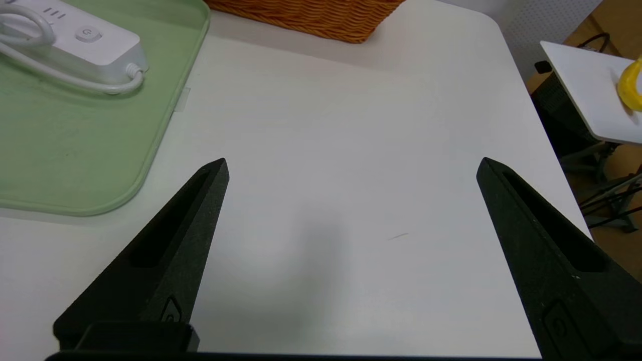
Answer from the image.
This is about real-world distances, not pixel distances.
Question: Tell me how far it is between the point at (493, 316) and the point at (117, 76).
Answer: I get 14 in.

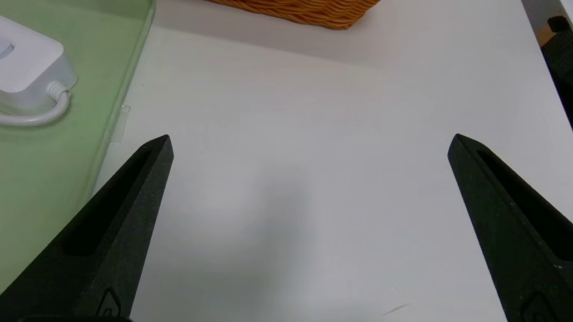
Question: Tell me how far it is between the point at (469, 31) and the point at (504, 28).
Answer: I get 2 in.

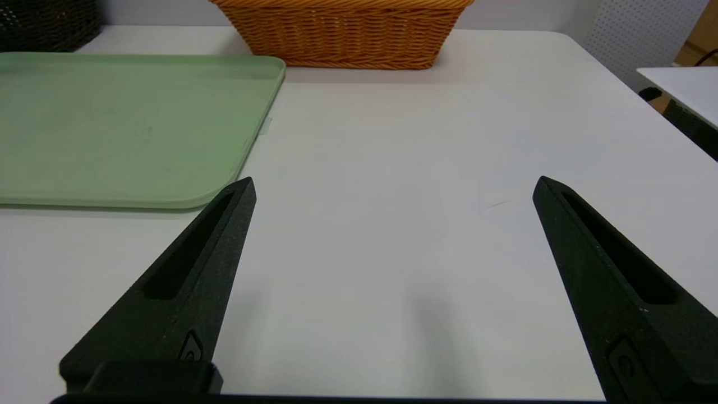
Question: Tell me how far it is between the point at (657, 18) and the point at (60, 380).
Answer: I get 69 in.

